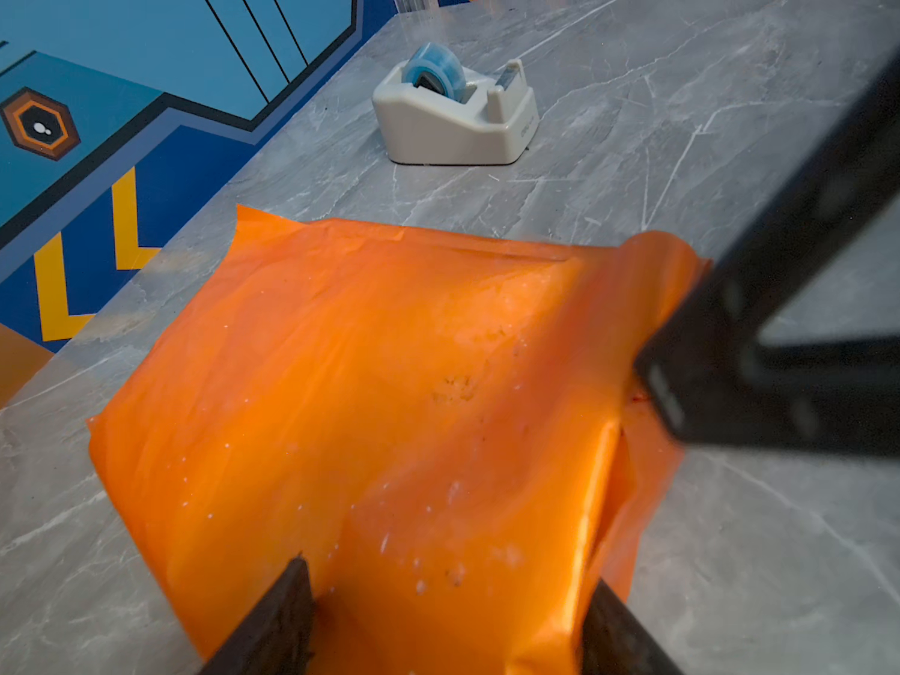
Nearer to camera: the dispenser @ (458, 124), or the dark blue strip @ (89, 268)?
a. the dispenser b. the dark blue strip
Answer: a. the dispenser
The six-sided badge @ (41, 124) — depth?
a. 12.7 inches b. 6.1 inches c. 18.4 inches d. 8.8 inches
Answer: a. 12.7 inches
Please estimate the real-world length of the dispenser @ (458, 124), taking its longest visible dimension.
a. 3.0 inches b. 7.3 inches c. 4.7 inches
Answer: c. 4.7 inches
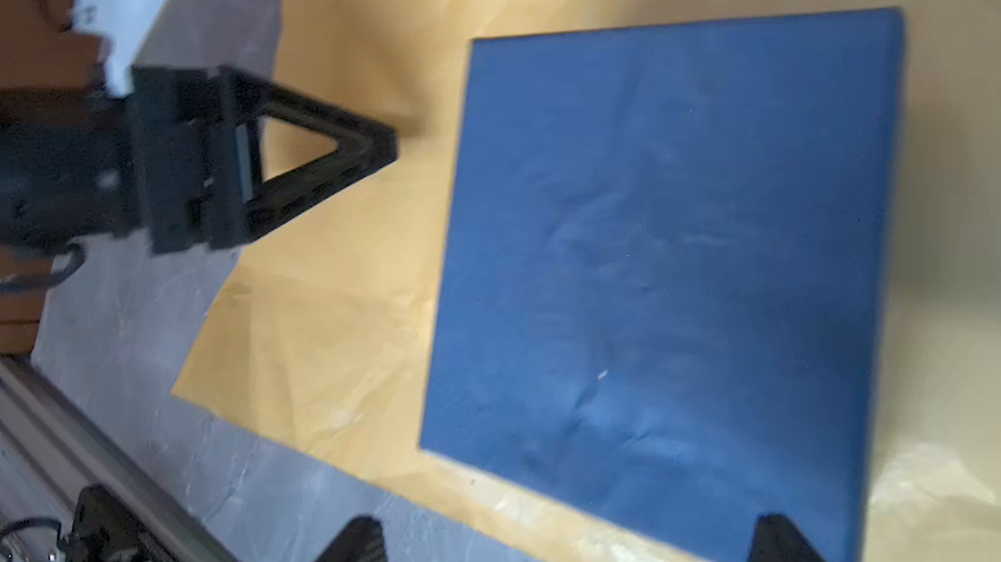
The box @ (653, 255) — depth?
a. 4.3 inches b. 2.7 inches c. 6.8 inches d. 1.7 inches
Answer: c. 6.8 inches
